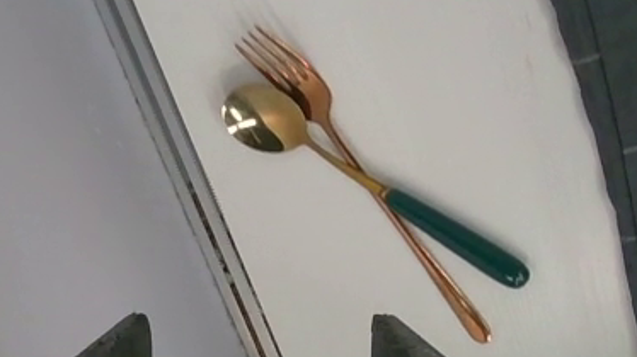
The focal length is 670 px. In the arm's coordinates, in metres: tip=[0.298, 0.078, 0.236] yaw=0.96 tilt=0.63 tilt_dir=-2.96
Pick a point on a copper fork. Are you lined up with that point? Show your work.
Copper fork: at (266, 51)
Spot straight below the gripper: (473, 110)
Gap right in the image ≈ -0.112 m
Gap up in the image ≈ 0.020 m
Image right, in the arm's axes = (cos(yaw), sin(yaw)) = (cos(0.96), sin(0.96)) = (0.574, 0.819)
Image up, in the arm's axes = (-sin(yaw), cos(yaw)) = (-0.819, 0.574)
Move = gap right * image right + gap up * image up = -0.112 * (0.574, 0.819) + 0.020 * (-0.819, 0.574) = (-0.081, -0.080) m
Target = tip + move = (0.298, 0.078) + (-0.081, -0.080) = (0.217, -0.002) m
Distance to move = sqrt((-0.081)^2 + (-0.080)^2) = 0.114 m
Lined up (within 0.02 m)? 0.114 >= 0.02, so no
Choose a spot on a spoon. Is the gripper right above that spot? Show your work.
Spoon: at (261, 118)
Spot straight below the gripper: (473, 110)
Gap right in the image ≈ -0.106 m
Gap up in the image ≈ -0.011 m
Image right, in the arm's axes = (cos(yaw), sin(yaw)) = (cos(0.96), sin(0.96)) = (0.574, 0.819)
Image up, in the arm's axes = (-sin(yaw), cos(yaw)) = (-0.819, 0.574)
Move = gap right * image right + gap up * image up = -0.106 * (0.574, 0.819) + (-0.011) * (-0.819, 0.574) = (-0.052, -0.093) m
Target = tip + move = (0.298, 0.078) + (-0.052, -0.093) = (0.246, -0.015) m
Distance to move = sqrt((-0.052)^2 + (-0.093)^2) = 0.107 m
Lined up (within 0.02 m)? 0.107 >= 0.02, so no
